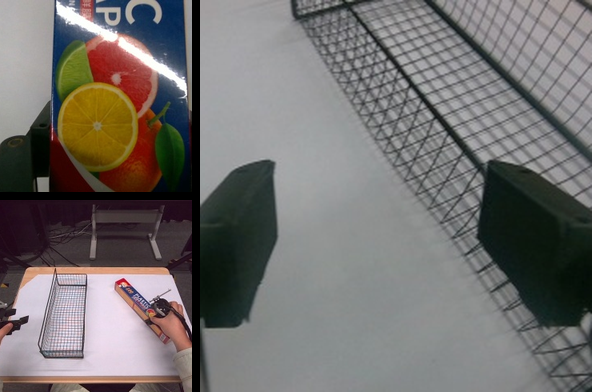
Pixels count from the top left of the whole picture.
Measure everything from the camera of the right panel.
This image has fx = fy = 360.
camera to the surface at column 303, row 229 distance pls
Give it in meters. 0.230
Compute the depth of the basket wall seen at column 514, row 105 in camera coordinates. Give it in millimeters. 311
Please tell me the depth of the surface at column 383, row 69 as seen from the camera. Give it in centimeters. 31.3
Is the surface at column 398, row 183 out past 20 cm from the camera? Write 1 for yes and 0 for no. 1
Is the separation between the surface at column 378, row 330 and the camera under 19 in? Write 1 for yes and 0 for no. 1
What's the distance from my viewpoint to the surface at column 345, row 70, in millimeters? 304
